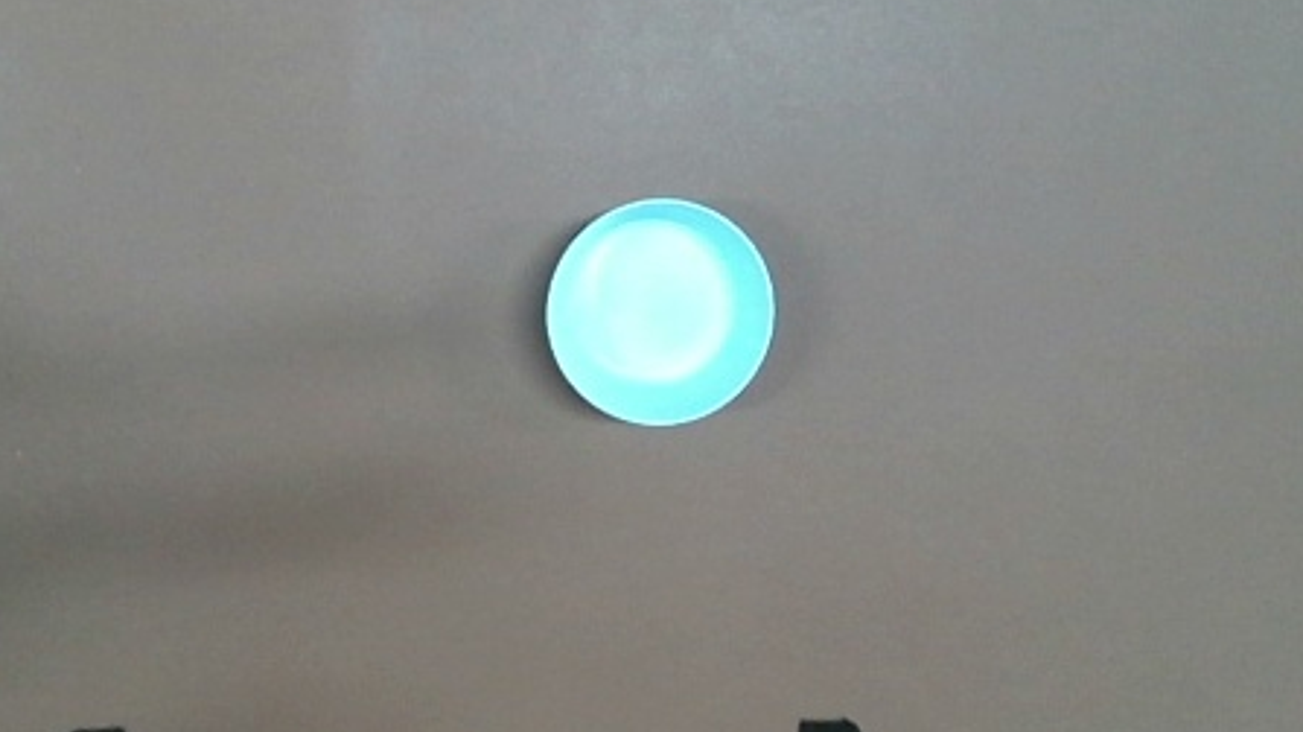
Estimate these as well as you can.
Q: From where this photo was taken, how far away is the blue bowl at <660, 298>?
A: Approximately 62 cm.
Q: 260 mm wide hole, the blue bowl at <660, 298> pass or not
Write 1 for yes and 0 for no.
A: 1
